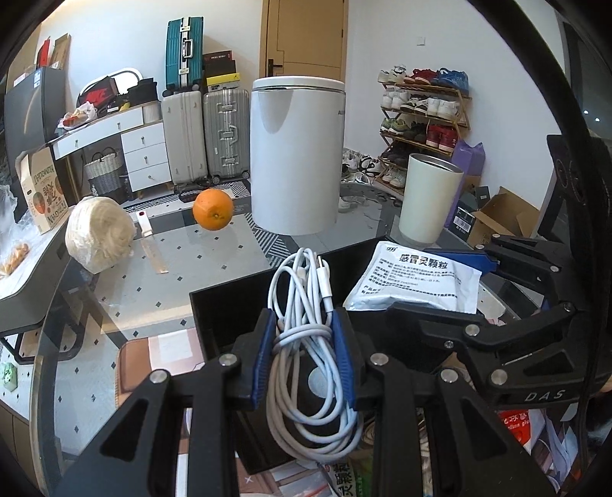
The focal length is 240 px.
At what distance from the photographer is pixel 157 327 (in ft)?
0.65

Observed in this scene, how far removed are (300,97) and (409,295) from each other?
0.24 metres

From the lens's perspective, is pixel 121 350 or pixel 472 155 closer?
pixel 121 350

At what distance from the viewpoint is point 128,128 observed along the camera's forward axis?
1.13 meters

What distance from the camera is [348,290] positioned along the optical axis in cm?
22.5

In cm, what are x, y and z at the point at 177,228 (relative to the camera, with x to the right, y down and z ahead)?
(-21.4, -4.4, 35.2)

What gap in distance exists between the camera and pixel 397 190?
1675 mm

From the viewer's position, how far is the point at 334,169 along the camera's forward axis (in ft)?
1.06

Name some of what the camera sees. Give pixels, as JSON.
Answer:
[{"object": "glass tabletop", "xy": [214, 260]}]

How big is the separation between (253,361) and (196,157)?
1806mm

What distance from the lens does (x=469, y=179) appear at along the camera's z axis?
1.11 meters

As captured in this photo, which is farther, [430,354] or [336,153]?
[336,153]

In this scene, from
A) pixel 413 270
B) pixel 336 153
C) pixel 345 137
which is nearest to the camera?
pixel 413 270

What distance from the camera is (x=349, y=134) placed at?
7.514ft

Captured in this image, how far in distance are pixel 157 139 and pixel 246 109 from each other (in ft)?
2.29

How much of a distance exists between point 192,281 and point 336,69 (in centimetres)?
261.1

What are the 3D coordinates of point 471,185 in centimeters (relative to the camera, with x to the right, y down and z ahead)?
(101.4, -41.4, 112.3)

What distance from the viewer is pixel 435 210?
0.29 meters
